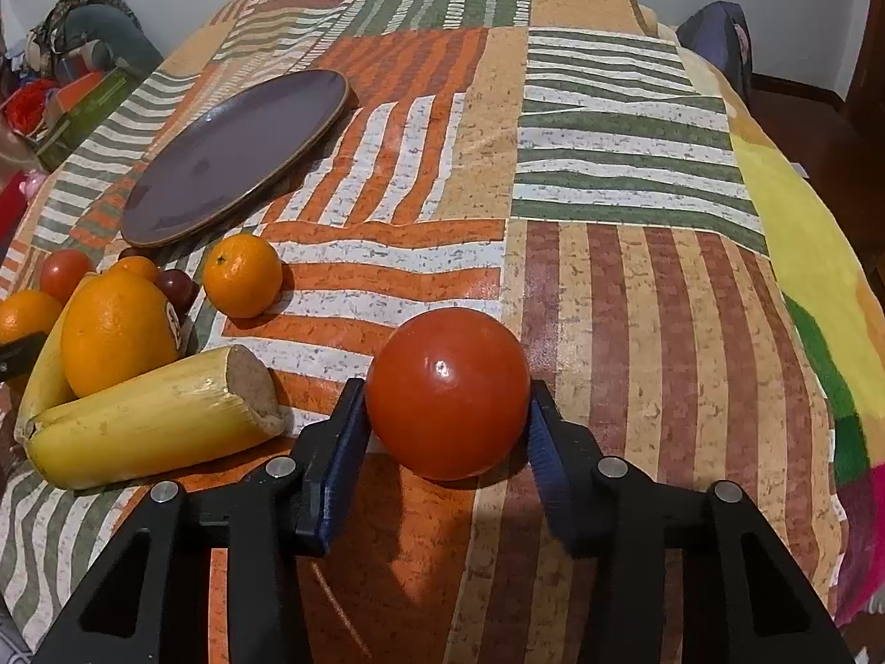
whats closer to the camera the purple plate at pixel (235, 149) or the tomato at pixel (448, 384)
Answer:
tomato
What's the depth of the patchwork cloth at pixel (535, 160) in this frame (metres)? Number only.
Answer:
0.188
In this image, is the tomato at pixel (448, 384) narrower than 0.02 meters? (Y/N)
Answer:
N
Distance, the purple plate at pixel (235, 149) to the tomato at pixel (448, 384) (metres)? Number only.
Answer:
0.262
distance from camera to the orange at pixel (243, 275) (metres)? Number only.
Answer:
0.140
